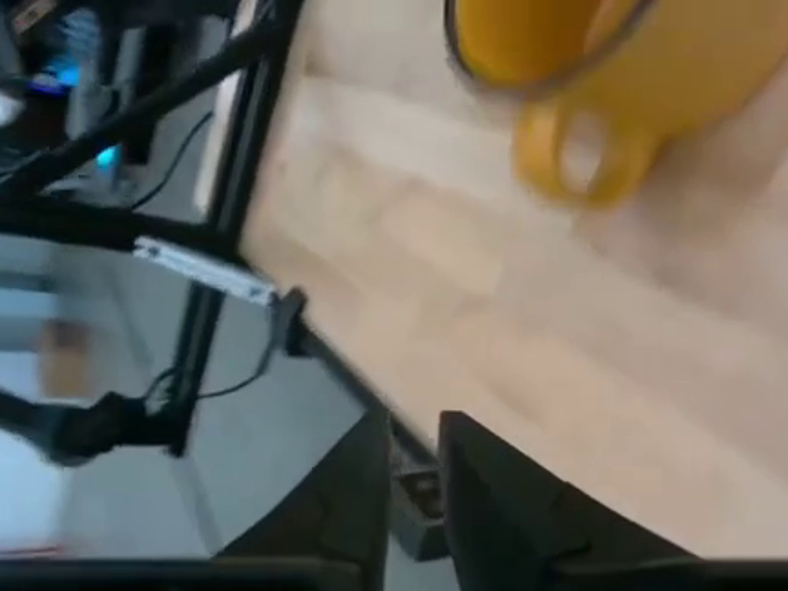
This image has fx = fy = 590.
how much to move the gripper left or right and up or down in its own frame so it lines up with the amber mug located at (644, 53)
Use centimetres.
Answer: 8.4 to the right, 7.4 up
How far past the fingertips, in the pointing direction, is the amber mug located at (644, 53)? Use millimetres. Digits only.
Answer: 125
